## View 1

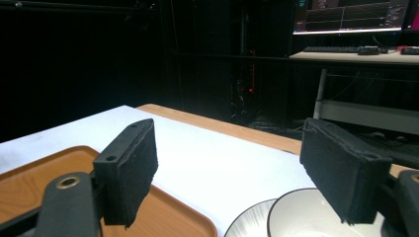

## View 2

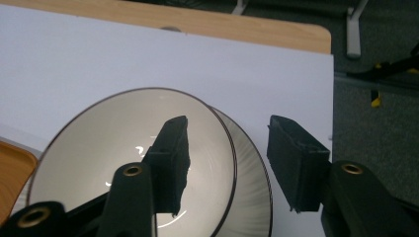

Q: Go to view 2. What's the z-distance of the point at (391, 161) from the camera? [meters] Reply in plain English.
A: It's roughly 0.83 meters from the lens.
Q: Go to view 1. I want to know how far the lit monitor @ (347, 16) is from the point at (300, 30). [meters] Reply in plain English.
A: Somewhere around 0.28 meters.
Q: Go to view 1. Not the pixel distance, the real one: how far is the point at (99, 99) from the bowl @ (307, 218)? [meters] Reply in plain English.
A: Roughly 1.29 meters.
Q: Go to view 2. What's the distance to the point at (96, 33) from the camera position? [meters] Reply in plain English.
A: Looks like 0.33 meters.
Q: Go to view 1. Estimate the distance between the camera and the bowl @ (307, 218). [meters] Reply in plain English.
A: The camera is 0.21 meters from the bowl @ (307, 218).
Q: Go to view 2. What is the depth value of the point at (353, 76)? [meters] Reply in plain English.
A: Maybe 1.10 meters.
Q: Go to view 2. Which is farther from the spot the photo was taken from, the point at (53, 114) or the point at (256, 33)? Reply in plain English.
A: My answer is the point at (256, 33).
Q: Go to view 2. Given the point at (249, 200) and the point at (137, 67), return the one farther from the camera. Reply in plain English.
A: The point at (137, 67) is farther.
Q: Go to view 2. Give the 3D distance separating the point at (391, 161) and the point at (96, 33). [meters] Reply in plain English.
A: Estimated: 1.06 meters.
